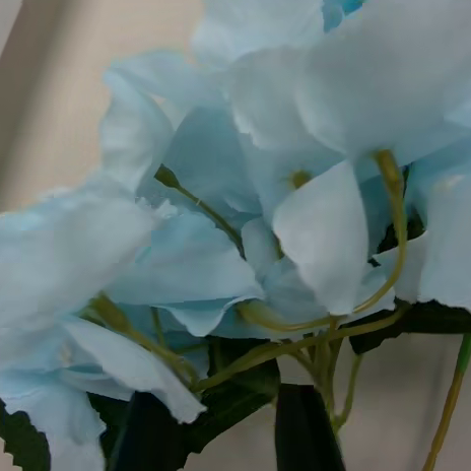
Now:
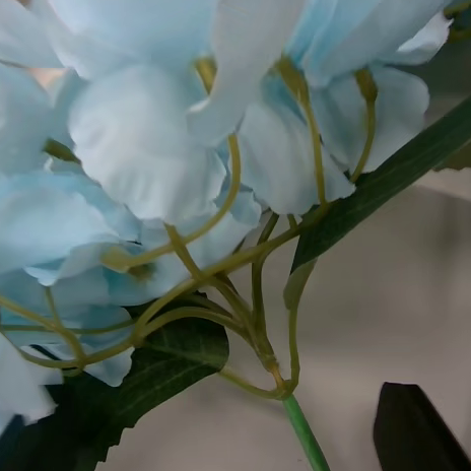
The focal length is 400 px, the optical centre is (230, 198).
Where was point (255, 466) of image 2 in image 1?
out of view
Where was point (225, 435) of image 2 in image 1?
[226, 454]
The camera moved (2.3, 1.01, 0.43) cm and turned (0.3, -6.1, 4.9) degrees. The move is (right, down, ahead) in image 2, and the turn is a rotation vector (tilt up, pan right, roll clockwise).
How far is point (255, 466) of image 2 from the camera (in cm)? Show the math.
Same point in image 1: out of view, so can't triangulate
Estimated depth ≈ 13.2 cm
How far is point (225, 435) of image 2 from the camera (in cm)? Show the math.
Same point in image 1: (226, 454)
Lens distortion: small
Without the rotation = (226, 454) rotated by (-0.3, 6.1, -4.9) degrees = (291, 456)
Shift in x = 291 - 225 = 66 px
Pixels from centre = 291 - 230 = 61 px
Depth = (focal length * move right - pixels from centre * move ahead) / shift = (400 * 2.3 - 61 * 0.43) / 66 = (920 - 26.23) / 66 = 893.77 / 66 = 13.5 cm
